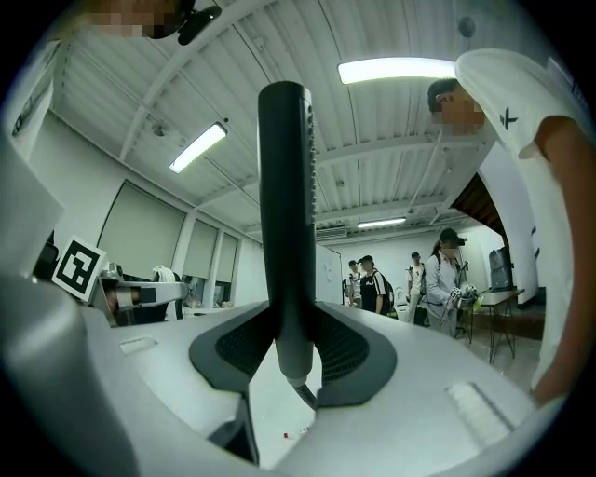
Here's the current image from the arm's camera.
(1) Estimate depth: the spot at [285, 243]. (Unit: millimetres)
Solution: The depth is 83 mm.
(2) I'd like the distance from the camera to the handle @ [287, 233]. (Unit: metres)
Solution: Somewhere near 0.081 m.
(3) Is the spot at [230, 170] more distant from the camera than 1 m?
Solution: Yes
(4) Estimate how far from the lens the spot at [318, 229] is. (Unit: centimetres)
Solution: The camera is 402.6 cm from the spot at [318, 229].
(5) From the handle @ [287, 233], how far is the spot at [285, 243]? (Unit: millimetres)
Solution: It comes to 6 mm.
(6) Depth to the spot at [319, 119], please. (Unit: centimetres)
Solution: The camera is 136.0 cm from the spot at [319, 119].
